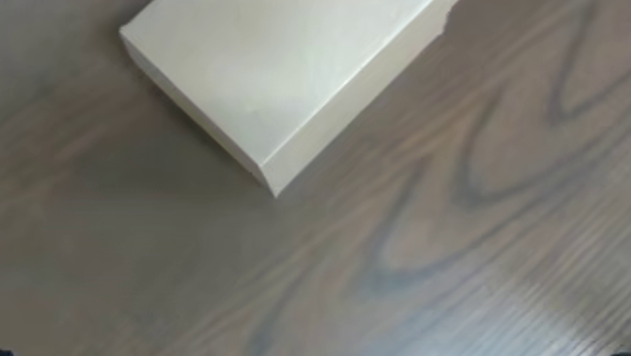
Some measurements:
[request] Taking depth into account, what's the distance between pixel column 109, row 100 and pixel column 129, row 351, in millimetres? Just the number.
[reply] 198
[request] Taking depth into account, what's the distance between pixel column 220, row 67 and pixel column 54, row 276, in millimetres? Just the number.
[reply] 213
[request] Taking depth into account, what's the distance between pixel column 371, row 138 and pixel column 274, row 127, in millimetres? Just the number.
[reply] 123
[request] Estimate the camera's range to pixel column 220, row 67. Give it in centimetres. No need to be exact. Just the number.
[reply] 39
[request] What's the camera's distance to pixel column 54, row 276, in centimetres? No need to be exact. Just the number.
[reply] 47
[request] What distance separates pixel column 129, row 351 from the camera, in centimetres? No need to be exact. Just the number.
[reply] 45
